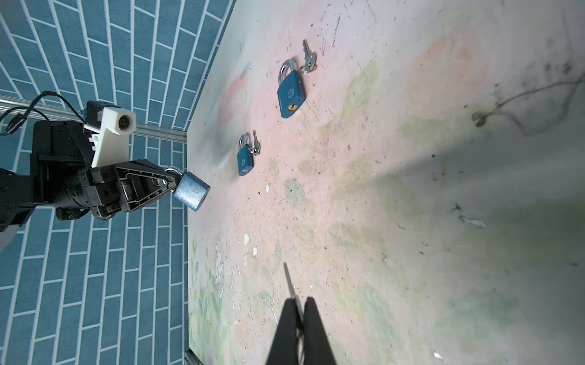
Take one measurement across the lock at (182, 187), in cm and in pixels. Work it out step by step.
Physical span ≈ 4.0 cm
Endpoints: (175, 198), (192, 173)
Span in pixels = sqrt((192 - 175)^2 + (198 - 173)^2) = 30 px
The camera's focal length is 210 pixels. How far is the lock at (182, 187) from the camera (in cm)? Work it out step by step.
Depth = focal length * physical span / span in pixels = 210 * 4.0 / 30 = 28.0 cm
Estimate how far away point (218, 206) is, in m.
0.462
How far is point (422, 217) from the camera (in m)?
0.135
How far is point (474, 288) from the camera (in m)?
0.113
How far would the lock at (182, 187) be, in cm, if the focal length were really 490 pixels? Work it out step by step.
Depth = focal length * physical span / span in pixels = 490 * 4.0 / 30 = 65.3 cm
